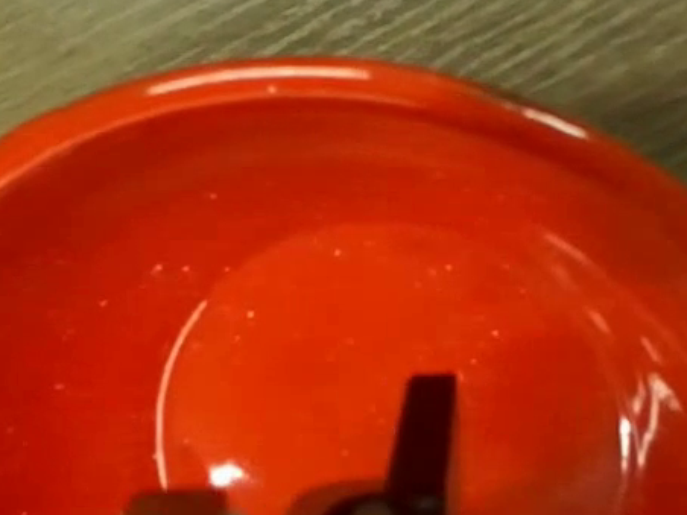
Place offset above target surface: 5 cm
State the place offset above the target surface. 5 cm
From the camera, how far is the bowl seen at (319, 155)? 0.188 m
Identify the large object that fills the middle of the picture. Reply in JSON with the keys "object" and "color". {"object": "bowl", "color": "red"}
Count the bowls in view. One bowl
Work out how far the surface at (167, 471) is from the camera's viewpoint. 0.230 m
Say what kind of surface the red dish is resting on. A grayish, wood-grain surface
